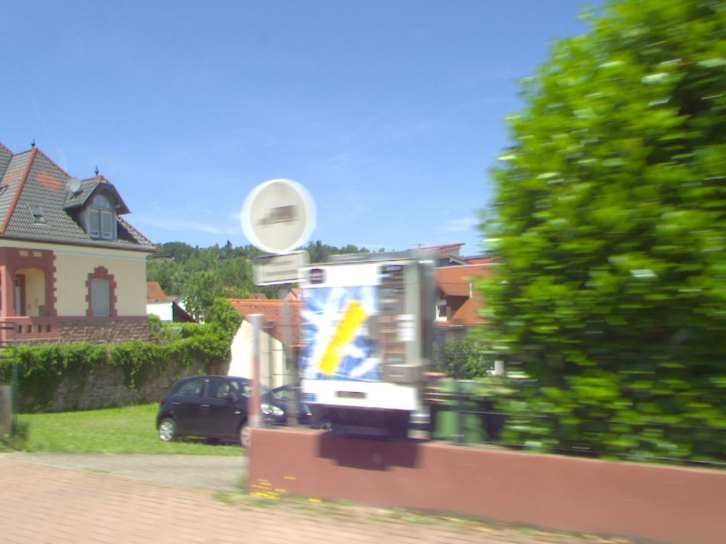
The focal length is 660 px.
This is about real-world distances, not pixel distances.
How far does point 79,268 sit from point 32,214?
3471mm

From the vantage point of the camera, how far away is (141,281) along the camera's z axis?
123ft

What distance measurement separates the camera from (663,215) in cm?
411

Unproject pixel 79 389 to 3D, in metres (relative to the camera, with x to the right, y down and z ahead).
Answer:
(-12.24, 4.88, 27.28)

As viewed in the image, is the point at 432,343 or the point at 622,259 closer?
the point at 622,259

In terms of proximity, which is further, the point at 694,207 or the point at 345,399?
the point at 345,399

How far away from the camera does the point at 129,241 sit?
120ft

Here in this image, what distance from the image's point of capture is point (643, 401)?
419cm

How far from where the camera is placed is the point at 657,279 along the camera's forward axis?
13.2 feet

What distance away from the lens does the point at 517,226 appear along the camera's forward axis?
4800 mm

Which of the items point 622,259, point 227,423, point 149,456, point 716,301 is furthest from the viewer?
point 227,423

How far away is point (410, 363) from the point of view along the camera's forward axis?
4.53 metres

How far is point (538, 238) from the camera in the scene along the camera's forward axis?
14.7 feet

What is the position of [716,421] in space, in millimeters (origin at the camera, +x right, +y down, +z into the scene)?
(2107, 867, 3988)

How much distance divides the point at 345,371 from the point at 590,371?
1.68 m

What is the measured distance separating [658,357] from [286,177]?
10.3 feet

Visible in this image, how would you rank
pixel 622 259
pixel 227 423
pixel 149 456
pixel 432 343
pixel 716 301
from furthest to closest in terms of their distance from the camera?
1. pixel 227 423
2. pixel 149 456
3. pixel 432 343
4. pixel 622 259
5. pixel 716 301

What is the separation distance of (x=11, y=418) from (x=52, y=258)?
27.7 m

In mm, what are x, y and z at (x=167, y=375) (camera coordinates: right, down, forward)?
(-9528, 4822, 31042)

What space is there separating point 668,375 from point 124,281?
35.7 metres

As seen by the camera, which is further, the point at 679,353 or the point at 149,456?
the point at 149,456

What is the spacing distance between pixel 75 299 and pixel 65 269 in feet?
5.11

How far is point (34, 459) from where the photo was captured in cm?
704
